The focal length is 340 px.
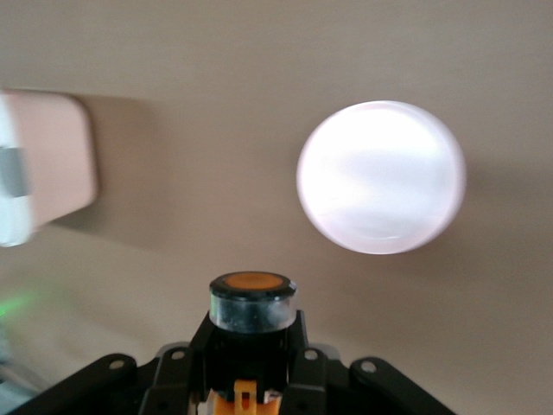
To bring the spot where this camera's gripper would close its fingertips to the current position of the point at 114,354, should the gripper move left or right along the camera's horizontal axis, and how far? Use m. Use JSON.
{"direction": "left", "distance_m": 0.046}

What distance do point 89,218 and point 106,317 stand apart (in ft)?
0.722

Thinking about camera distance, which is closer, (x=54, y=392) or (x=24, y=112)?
(x=54, y=392)

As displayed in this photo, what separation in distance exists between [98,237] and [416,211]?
0.564 meters

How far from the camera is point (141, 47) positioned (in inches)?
19.16

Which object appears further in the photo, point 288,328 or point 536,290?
point 536,290

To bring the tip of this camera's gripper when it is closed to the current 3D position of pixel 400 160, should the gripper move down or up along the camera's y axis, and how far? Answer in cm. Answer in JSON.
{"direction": "up", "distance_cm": 11.7}

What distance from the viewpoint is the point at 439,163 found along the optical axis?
1.233 ft

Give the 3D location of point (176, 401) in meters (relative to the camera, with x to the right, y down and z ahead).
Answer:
(-0.027, 0.051, 0.088)

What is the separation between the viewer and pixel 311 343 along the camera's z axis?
518 mm

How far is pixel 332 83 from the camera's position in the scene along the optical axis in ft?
1.321

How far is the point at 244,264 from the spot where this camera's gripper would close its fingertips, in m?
0.364

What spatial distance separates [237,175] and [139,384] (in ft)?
1.288

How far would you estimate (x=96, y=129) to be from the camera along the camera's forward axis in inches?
22.12

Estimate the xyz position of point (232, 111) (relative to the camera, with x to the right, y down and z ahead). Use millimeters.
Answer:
(-63, -135, 461)

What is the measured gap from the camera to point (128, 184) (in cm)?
56.9

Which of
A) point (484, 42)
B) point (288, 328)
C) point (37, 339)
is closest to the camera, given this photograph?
point (288, 328)

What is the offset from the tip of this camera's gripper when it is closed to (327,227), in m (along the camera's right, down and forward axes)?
(0.075, -0.035, 0.282)

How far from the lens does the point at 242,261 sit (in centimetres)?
52.5

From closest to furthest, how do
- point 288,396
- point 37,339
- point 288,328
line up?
point 288,396 → point 288,328 → point 37,339

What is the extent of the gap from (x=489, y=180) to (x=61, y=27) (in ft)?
2.155

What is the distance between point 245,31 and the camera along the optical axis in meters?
0.424

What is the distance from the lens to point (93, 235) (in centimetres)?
63.8

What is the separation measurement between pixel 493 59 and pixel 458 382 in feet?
1.322

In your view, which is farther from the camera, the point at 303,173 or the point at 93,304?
the point at 93,304

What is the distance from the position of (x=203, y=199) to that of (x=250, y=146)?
11.8 cm

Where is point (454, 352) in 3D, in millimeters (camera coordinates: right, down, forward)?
(232, 189, 438)
